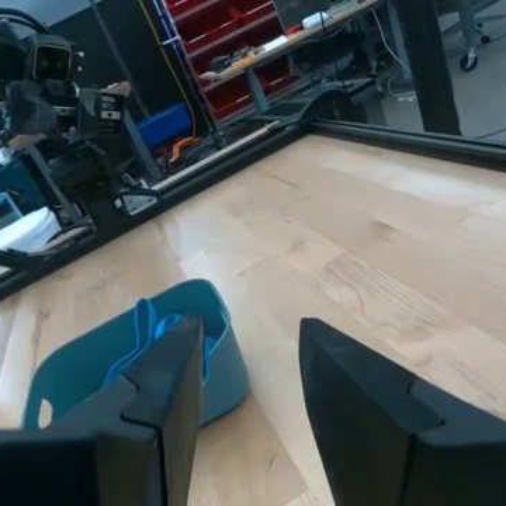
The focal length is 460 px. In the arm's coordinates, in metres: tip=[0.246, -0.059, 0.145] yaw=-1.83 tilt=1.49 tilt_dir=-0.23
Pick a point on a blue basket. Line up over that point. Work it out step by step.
Blue basket: at (70, 374)
Spot straight below the gripper: below the picture
Offset right in the picture ≈ -0.187 m
Offset up in the picture ≈ 0.200 m
Picture right, in the arm's axes = (cos(yaw), sin(yaw)) = (cos(-1.83), sin(-1.83)) = (-0.256, -0.967)
Picture up, in the arm's axes = (-sin(yaw), cos(yaw)) = (0.967, -0.256)
Move = offset right × picture right + offset up × picture up = -0.187 × (-0.256, -0.967) + 0.200 × (0.967, -0.256) = (0.241, 0.130) m
Target = tip + move = (0.246, -0.059) + (0.241, 0.130) = (0.487, 0.071) m
Distance to move = √(0.241² + 0.130²) = 0.274 m
Lined up to begin with (within 0.02 m)? 0.274 ≥ 0.02, so no
